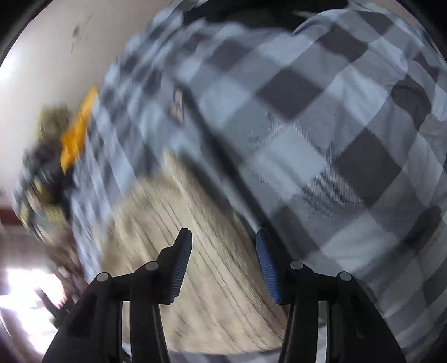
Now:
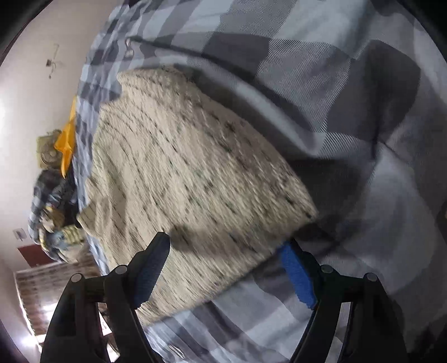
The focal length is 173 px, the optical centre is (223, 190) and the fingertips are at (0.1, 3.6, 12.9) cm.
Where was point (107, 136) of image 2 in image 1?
[149, 217]
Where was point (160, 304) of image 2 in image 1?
[185, 344]
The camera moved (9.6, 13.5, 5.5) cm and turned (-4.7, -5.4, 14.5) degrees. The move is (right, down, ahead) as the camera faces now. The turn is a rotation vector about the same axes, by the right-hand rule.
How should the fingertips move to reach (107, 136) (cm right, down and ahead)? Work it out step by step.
In image 1: (149, 217)
Lens distortion: too large to triangulate
Depth ≈ 19.8 cm
Right of the camera ≈ -16.5 cm
Down from the camera ≈ -7.6 cm
Offset = (right, down, depth) − fingertips = (-16.5, -7.6, 19.8) − (0.1, 3.6, 12.9) = (-16.6, -11.2, 6.9) cm
Would closing now pinch that exact spot? no
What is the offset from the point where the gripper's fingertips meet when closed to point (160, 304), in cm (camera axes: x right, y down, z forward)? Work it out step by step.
In image 1: (185, 344)
Lens distortion: too large to triangulate
Depth ≈ 16.0 cm
Right of the camera ≈ -7.3 cm
Down from the camera ≈ 13.4 cm
Offset = (right, down, depth) − fingertips = (-7.3, 13.4, 16.0) − (0.1, 3.6, 12.9) = (-7.4, 9.8, 3.1) cm
Would closing now pinch that exact spot? no
